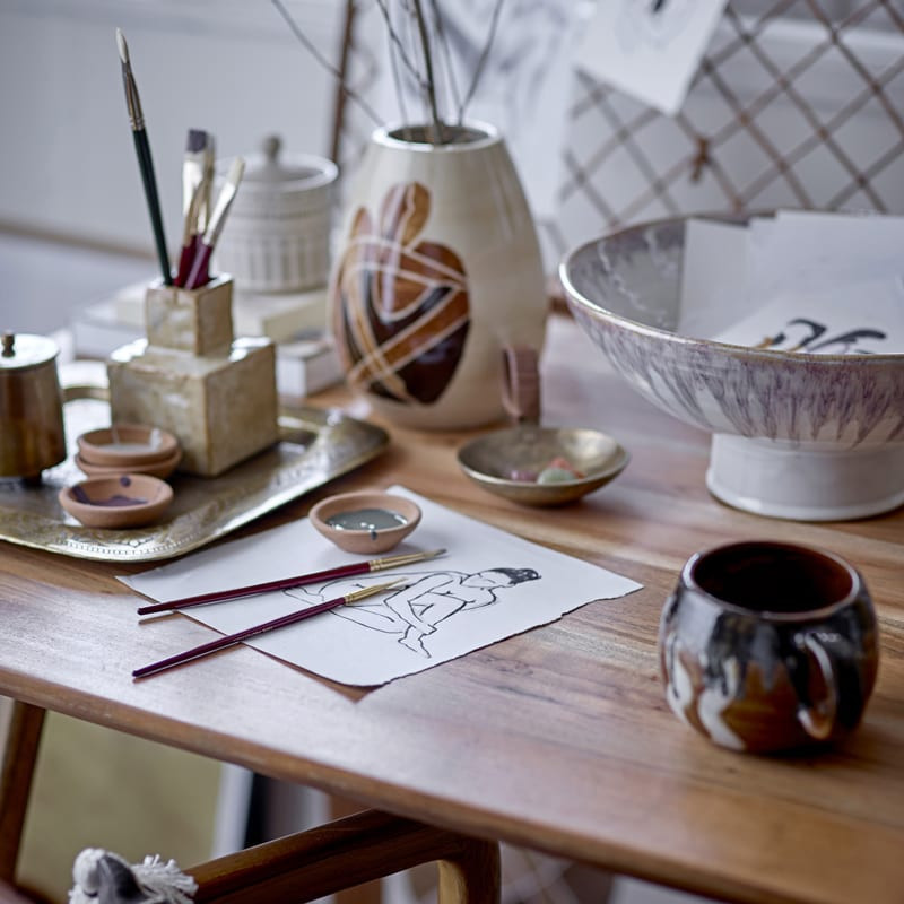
Input: which is deeper the paintbrush located at <292, 581> or the cream ceramic vase located at <435, 278>
Answer in JSON.
Output: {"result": "cream ceramic vase"}
Input: depth of the dark ceramic mug located at <767, 645>
(in m) Round it. Answer in JSON.
Output: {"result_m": 0.9}
Input: From this vantage point, how far off is the white ceramic jar located at <279, 223> (m)? Round it. Answer in JSON.
Output: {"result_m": 1.4}
Input: Given the paper under drawing located at <396, 618> and the surface at <322, 223>, return the one closer to the camera. Answer in JSON.
Output: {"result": "paper under drawing located at <396, 618>"}
